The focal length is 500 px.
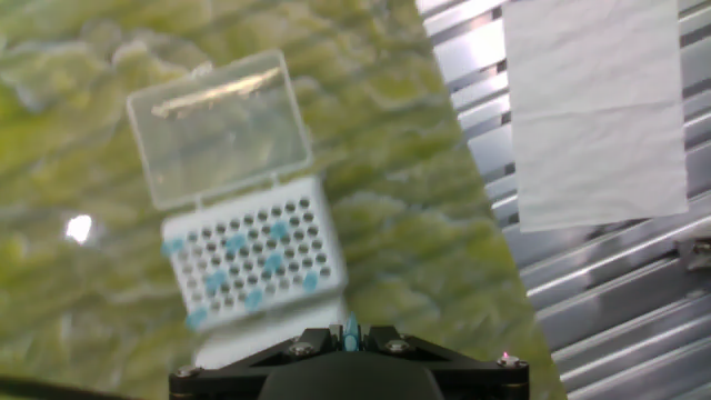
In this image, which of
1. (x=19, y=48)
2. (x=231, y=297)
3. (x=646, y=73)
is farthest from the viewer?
(x=646, y=73)

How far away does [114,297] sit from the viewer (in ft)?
1.232

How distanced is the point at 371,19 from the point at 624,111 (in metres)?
0.205

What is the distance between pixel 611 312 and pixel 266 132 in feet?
0.997

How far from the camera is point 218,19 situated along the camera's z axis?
14.27 inches

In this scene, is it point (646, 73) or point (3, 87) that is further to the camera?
point (646, 73)

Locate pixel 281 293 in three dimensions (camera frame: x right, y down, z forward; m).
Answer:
(-0.050, 0.064, 0.327)

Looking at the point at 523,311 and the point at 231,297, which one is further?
the point at 523,311

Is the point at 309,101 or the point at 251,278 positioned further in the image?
the point at 309,101

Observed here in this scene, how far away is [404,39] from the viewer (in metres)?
0.370

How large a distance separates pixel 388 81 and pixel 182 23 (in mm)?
153

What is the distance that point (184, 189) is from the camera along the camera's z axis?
37.1cm

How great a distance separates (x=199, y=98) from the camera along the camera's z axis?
1.203 ft

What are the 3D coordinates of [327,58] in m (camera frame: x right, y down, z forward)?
(-0.023, -0.101, 0.369)

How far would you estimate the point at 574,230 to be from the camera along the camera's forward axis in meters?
0.390

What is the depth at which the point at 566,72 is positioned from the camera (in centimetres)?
37.9

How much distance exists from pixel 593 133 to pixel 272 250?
256 mm

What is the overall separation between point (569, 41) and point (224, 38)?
0.835 feet

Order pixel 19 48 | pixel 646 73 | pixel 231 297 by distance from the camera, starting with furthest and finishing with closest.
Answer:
1. pixel 646 73
2. pixel 19 48
3. pixel 231 297

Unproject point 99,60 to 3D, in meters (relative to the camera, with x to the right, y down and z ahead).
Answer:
(-0.186, -0.096, 0.361)

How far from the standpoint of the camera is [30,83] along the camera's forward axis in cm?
36.0

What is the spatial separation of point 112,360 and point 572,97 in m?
0.399

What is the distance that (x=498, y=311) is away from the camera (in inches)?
15.43
